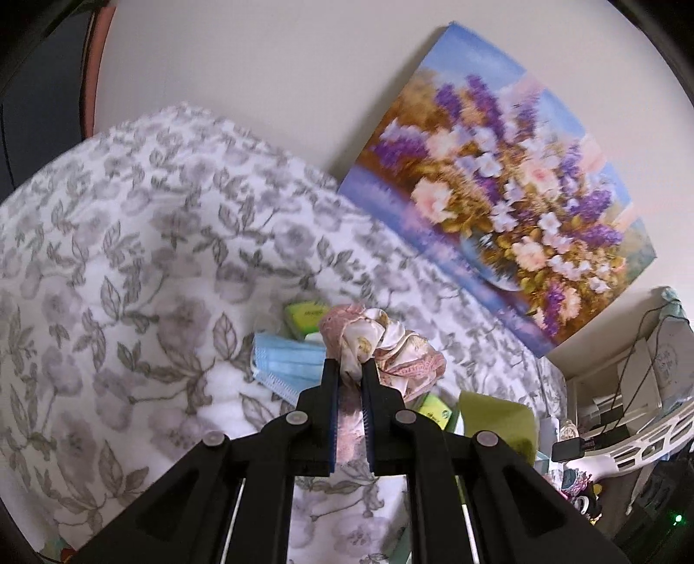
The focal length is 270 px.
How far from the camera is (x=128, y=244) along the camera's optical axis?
24.2cm

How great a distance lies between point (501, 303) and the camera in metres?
0.470

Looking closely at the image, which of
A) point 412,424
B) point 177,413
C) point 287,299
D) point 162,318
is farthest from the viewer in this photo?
point 287,299

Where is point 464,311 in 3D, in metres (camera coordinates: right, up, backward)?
(0.214, -0.023, -0.449)

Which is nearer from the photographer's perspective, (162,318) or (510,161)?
(162,318)

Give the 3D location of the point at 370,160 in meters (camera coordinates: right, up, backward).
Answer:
(0.042, 0.237, -0.413)

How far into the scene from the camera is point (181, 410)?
0.645 feet

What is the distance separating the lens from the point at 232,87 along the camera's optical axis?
421mm

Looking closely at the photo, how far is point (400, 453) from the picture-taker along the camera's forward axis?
2.68 inches

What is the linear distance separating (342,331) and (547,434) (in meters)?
0.541

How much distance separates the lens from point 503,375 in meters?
0.409

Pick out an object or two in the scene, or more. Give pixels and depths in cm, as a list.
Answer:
- bed cover (129, 260): 23.6 cm

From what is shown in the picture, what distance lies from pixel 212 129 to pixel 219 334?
0.450m

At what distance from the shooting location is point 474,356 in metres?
0.399

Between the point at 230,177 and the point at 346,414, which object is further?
the point at 230,177

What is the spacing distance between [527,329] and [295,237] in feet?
1.642

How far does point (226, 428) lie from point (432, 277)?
0.396 m

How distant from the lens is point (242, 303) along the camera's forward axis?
28.0 centimetres
